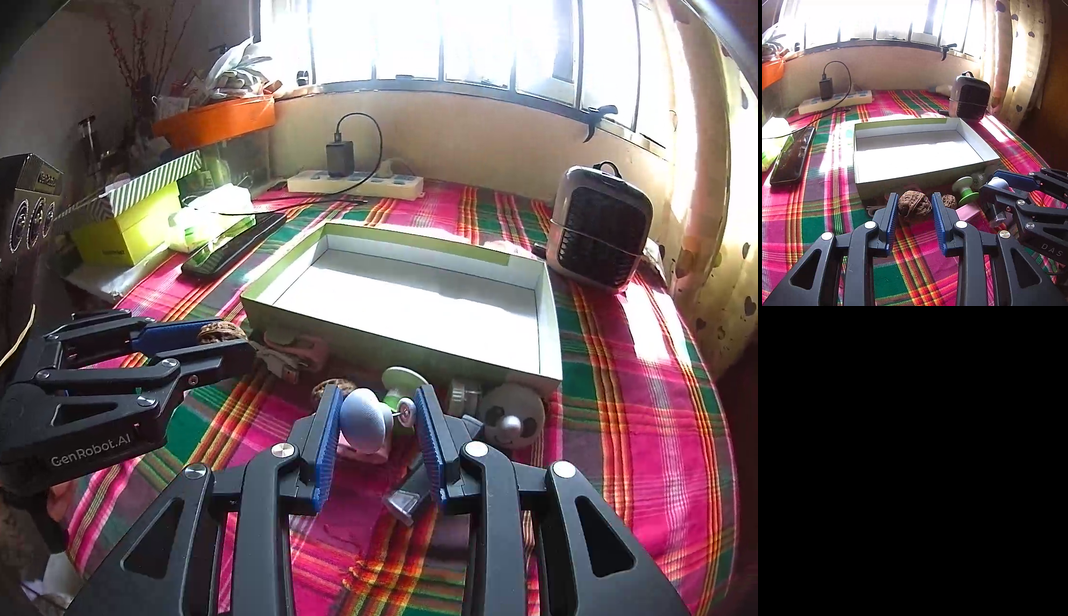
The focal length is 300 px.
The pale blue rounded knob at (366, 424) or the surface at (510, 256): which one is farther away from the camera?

the surface at (510, 256)

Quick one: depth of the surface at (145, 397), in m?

0.075m

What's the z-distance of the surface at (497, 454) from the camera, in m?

0.073m

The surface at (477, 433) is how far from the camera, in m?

0.143m

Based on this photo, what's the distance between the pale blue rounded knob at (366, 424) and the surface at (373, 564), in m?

0.089m

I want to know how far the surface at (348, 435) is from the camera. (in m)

0.102m

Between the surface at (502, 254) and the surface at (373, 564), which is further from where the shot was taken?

the surface at (502, 254)

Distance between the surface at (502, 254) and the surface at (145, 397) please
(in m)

0.291m

